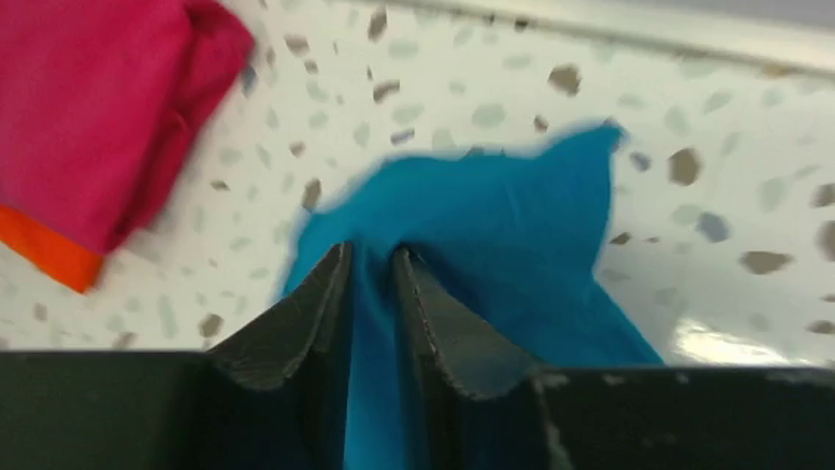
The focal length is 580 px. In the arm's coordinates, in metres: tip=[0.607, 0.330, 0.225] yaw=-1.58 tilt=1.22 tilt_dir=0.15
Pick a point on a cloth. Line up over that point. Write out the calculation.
Cloth: at (102, 72)
Spot straight below the gripper: (509, 318)
Offset right in the image ≈ -0.260 m
Offset up in the image ≈ 0.172 m
Image right, in the arm's axes = (cos(yaw), sin(yaw)) = (cos(-1.58), sin(-1.58)) = (-0.009, -1.000)
Image up, in the arm's axes = (-sin(yaw), cos(yaw)) = (1.000, -0.009)
Move = offset right * image right + offset up * image up = -0.260 * (-0.009, -1.000) + 0.172 * (1.000, -0.009) = (0.174, 0.258) m
New position = tip + move = (0.607, 0.330) + (0.174, 0.258) = (0.781, 0.588) m
Length of the move = sqrt(0.174^2 + 0.258^2) = 0.311 m
Lined up already (within 0.02 m)? 0.311 >= 0.02, so no
